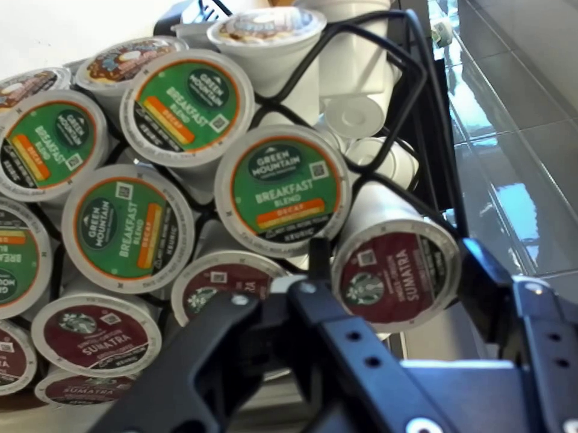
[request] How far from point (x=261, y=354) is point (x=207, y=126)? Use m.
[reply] 0.089m
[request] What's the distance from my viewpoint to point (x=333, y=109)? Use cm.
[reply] 20.6cm
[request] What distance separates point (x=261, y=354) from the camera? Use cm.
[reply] 11.7cm
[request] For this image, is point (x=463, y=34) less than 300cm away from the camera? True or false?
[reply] True
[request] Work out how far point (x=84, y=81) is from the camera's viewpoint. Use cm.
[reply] 19.2cm
